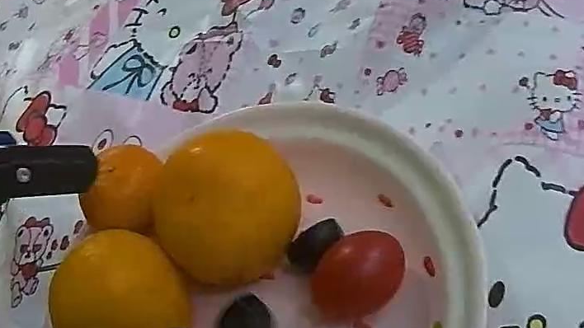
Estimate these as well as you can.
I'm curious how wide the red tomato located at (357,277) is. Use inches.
Around 1.6 in.

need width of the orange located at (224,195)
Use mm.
Around 60 mm.

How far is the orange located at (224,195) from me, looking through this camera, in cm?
Around 19.0 cm.

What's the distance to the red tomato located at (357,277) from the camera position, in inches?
Around 7.2 in.

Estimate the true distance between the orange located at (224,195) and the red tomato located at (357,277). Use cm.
Around 5.9 cm.

